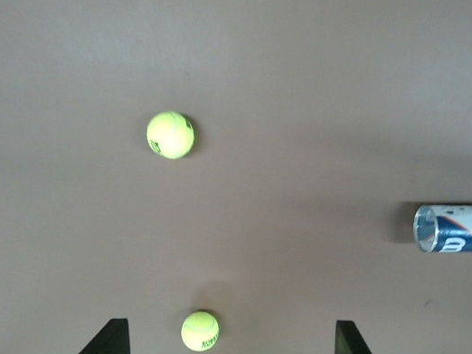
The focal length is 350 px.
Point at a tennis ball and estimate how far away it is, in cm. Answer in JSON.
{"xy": [170, 131], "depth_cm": 51.2}
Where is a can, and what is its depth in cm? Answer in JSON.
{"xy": [445, 228], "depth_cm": 52.4}
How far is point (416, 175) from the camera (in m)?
0.570
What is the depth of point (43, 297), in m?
0.667
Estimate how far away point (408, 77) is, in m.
0.520
